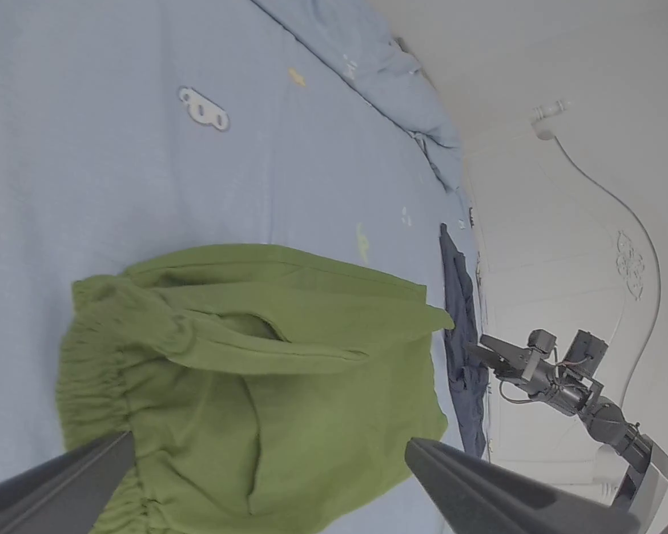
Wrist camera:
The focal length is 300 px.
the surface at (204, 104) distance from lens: 0.222 metres
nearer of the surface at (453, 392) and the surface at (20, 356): the surface at (20, 356)
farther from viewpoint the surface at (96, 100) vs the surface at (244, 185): the surface at (244, 185)
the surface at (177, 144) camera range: 0.193 metres
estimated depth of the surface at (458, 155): 0.910 metres
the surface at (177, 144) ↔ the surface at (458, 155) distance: 0.919 metres
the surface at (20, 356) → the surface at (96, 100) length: 0.170 metres
